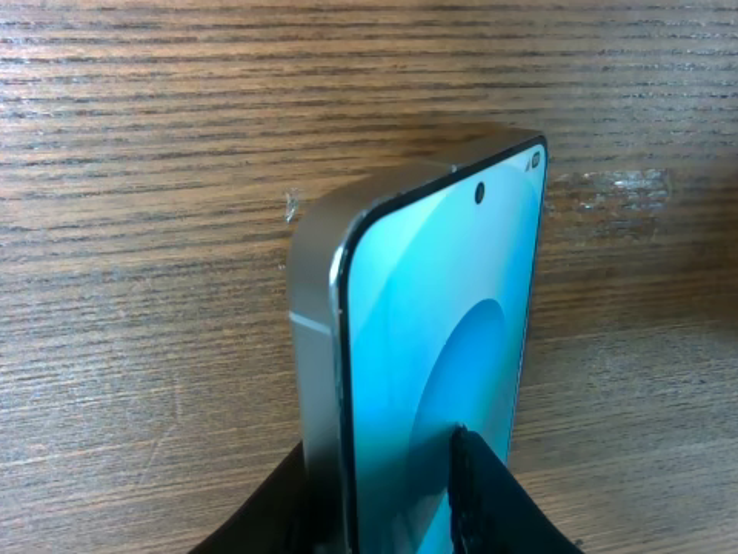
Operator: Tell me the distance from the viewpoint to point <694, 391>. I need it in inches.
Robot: Around 5.6 inches.
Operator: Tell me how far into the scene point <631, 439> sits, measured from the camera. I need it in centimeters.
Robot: It's roughly 14.8 centimeters from the lens.
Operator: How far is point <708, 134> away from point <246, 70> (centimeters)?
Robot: Roughly 10.0 centimeters in a straight line.
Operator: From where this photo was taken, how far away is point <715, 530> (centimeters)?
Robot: I'd say 17.7 centimeters.
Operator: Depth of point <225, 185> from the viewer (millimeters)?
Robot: 98 millimeters or so.
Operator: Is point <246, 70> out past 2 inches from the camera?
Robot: Yes.
